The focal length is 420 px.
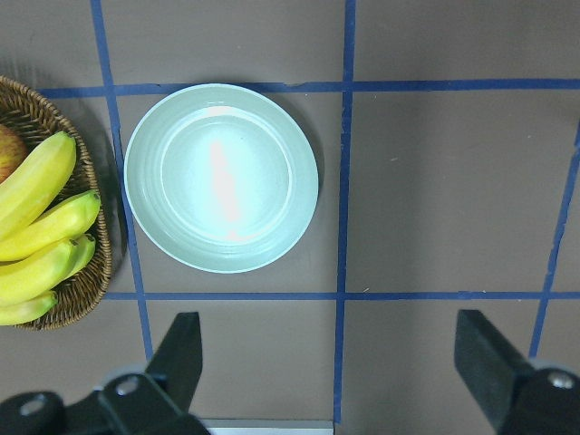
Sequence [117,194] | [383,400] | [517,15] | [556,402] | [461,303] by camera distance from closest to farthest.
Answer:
[556,402] → [517,15] → [117,194] → [461,303] → [383,400]

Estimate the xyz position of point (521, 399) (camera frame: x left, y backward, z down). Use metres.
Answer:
(-0.050, -0.095, 0.041)

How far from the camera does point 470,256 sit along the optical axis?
47.8 centimetres

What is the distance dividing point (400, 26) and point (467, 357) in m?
0.349

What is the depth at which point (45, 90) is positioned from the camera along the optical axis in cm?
42.6

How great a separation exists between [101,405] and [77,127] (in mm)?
413

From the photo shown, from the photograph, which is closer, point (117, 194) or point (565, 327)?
point (117, 194)

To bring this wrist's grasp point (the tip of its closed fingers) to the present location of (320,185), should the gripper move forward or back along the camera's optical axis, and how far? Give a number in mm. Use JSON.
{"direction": "forward", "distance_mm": 294}

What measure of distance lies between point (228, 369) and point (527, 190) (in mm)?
409

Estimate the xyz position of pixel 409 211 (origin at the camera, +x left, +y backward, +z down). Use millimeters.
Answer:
(-122, -461, -5)

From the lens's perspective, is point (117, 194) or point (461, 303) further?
point (461, 303)

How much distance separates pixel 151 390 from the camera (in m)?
0.099

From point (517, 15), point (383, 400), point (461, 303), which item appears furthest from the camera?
point (383, 400)

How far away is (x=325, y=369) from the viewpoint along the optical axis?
1.758 feet

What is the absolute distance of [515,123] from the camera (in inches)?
16.80

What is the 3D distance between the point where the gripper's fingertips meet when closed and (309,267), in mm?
329

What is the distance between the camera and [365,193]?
45.6 centimetres

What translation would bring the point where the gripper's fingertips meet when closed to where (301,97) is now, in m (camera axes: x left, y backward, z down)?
(0.007, -0.264, -0.157)

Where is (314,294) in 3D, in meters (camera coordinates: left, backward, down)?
(-0.021, -0.499, 0.092)

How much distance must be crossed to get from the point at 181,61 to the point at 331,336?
1.157ft

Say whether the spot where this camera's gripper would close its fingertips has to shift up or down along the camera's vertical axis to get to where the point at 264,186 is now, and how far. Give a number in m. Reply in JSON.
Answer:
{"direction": "up", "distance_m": 0.070}

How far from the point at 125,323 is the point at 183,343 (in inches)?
17.47

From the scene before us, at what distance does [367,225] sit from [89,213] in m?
0.284

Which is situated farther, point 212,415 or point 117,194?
point 212,415

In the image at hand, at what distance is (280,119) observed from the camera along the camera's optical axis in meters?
0.410

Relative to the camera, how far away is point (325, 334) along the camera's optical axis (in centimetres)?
51.8

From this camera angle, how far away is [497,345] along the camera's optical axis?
0.117m
